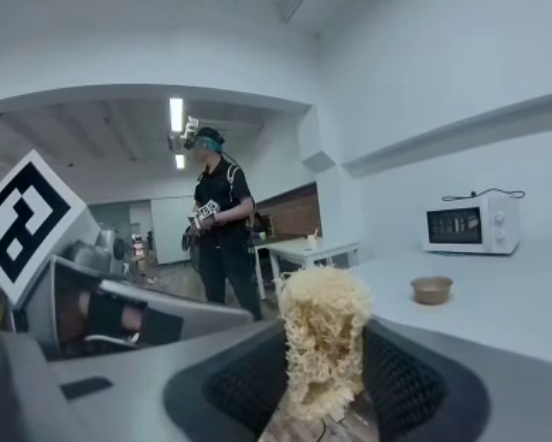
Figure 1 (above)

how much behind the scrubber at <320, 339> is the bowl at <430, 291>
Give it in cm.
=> Estimated 32.5 cm.
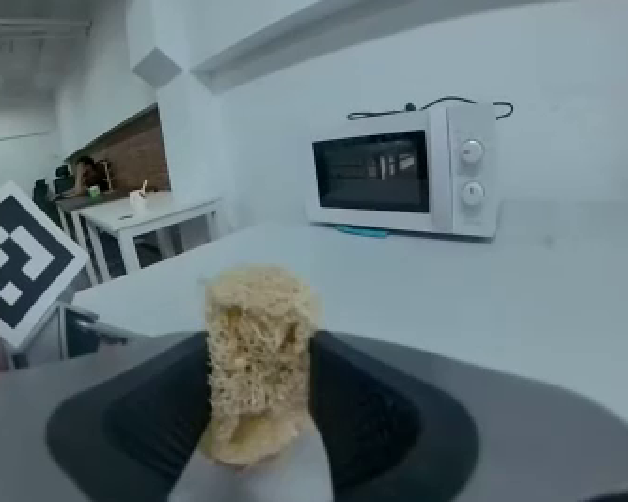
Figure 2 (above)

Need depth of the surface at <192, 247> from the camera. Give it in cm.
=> Roughly 178.0 cm.
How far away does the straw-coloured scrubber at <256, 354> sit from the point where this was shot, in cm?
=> Close to 10.5 cm.
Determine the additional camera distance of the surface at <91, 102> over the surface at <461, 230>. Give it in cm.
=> Around 192.1 cm deeper.
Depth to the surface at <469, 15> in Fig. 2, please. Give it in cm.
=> I'd say 68.5 cm.
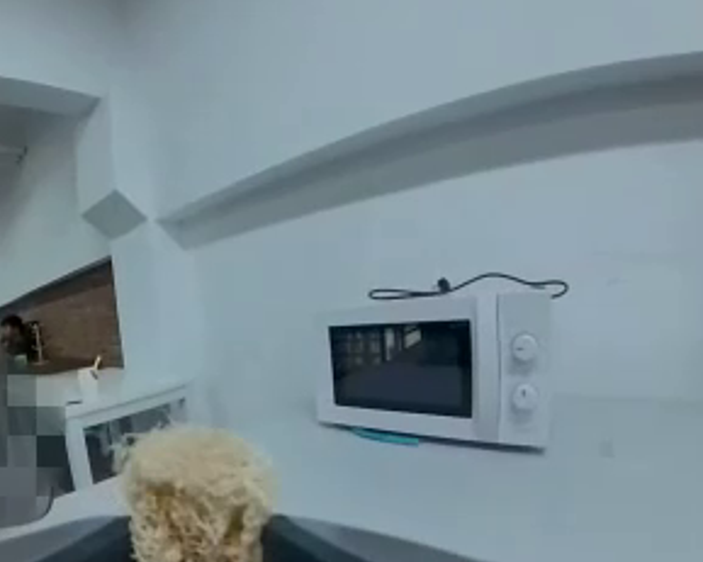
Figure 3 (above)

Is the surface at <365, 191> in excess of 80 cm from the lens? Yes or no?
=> Yes
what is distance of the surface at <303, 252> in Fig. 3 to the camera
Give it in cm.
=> Roughly 135.2 cm from the viewpoint.
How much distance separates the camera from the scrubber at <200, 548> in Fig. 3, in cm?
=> Close to 8.1 cm.
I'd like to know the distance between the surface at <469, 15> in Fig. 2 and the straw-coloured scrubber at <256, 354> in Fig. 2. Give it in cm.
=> Around 109.6 cm.
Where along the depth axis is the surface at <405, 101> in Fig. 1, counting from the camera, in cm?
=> I'd estimate 120.6 cm.
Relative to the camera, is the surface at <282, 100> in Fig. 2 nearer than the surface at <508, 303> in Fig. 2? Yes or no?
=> No
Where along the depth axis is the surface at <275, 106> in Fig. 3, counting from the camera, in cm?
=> It's 121.9 cm away.
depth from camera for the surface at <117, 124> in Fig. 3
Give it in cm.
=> Maybe 141.3 cm.
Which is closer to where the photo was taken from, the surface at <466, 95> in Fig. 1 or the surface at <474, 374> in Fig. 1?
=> The surface at <474, 374> in Fig. 1 is nearer.
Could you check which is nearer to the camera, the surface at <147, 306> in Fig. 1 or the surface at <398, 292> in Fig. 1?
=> The surface at <147, 306> in Fig. 1 is closer to the camera.
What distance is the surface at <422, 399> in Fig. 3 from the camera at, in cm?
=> Depth: 66.6 cm.
